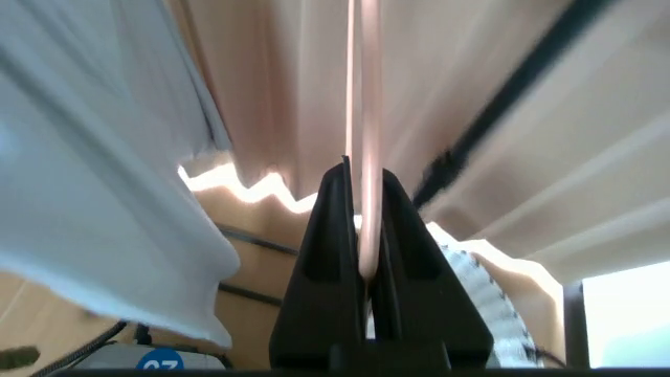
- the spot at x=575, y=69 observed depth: 0.50 m.
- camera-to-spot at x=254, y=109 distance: 0.73 m.
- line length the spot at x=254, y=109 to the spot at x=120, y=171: 0.43 m.
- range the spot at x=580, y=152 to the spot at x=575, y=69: 0.22 m.
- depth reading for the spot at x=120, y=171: 0.34 m.
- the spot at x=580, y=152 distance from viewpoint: 0.66 m.
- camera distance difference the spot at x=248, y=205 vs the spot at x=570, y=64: 0.62 m.
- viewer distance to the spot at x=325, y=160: 0.86 m.
